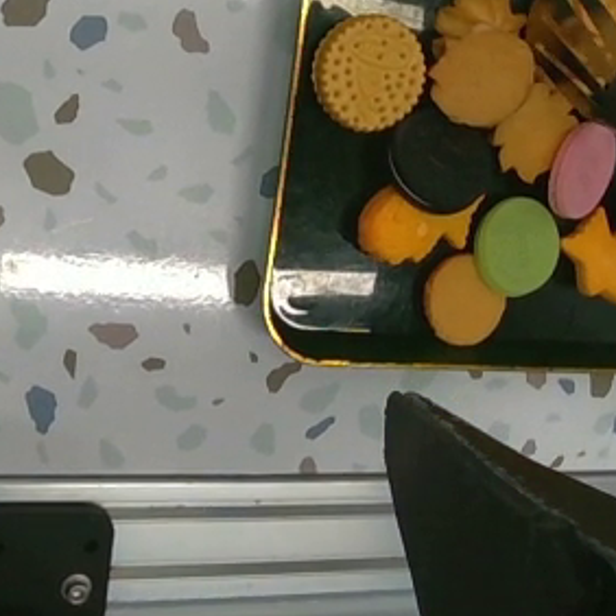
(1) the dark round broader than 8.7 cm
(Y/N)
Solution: N
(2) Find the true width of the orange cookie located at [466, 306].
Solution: About 3.2 cm
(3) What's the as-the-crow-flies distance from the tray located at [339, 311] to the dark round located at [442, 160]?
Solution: About 8.0 cm
